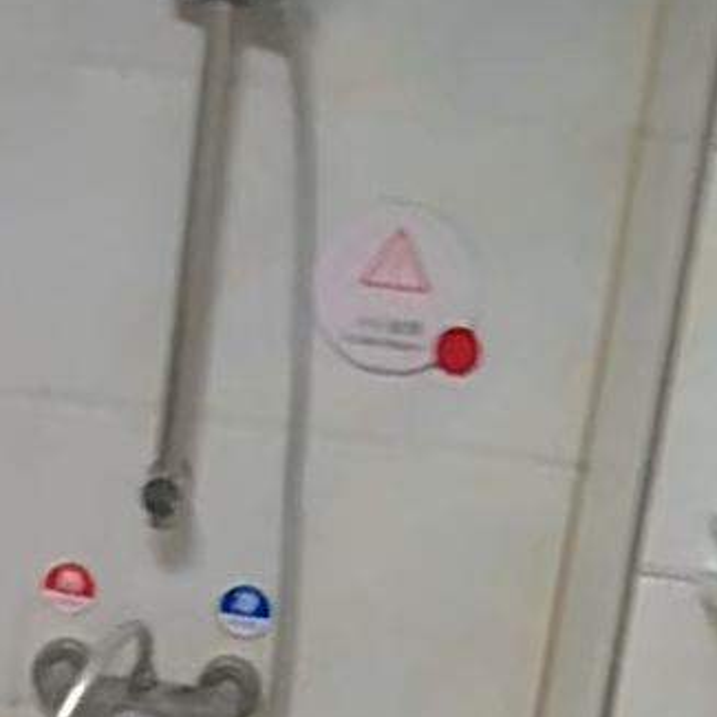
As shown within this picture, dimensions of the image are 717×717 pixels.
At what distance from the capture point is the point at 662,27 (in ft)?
3.847

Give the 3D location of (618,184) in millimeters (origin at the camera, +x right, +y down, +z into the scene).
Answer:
(217, -145, 1175)

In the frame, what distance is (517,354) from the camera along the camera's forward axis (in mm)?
1211

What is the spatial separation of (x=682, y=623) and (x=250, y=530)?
407mm

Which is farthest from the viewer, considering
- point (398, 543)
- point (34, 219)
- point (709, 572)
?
point (398, 543)

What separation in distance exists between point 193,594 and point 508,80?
52.9cm

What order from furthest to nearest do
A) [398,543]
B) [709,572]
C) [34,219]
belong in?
1. [398,543]
2. [34,219]
3. [709,572]

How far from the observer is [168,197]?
116.3cm

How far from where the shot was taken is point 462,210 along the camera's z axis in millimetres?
1191

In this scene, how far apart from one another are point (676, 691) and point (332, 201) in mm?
475

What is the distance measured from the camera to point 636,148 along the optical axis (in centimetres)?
117.1

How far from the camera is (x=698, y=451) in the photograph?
0.977 m

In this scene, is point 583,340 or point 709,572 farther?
point 583,340

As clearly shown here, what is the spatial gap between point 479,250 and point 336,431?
0.200 meters

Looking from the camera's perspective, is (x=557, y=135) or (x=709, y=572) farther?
(x=557, y=135)

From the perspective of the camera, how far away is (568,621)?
4.160ft

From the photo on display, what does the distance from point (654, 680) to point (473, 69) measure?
51.6 cm

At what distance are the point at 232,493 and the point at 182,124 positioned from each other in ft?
1.070

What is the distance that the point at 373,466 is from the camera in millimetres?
1232

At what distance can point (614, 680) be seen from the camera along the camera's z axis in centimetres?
105.2

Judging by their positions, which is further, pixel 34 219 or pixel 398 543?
pixel 398 543

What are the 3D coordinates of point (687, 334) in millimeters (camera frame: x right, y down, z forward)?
(228, -17, 984)

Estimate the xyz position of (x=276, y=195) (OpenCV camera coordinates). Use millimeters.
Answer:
(-69, -137, 1173)
